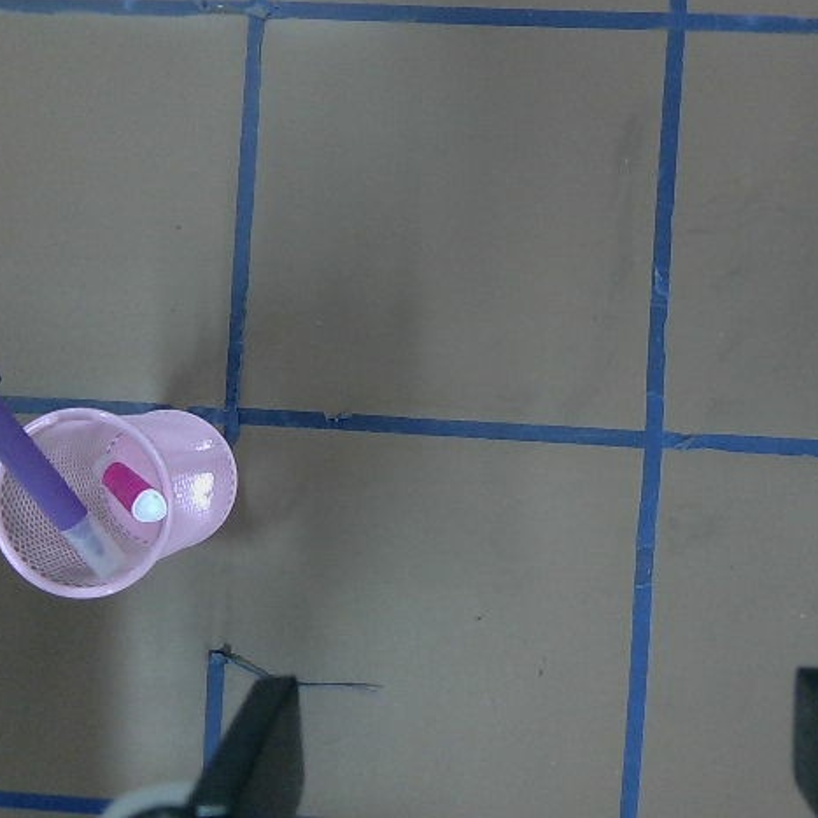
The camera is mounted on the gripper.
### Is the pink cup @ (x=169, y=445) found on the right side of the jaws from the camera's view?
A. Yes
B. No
B. No

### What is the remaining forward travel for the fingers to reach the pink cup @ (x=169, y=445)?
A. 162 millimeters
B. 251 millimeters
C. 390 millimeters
B. 251 millimeters

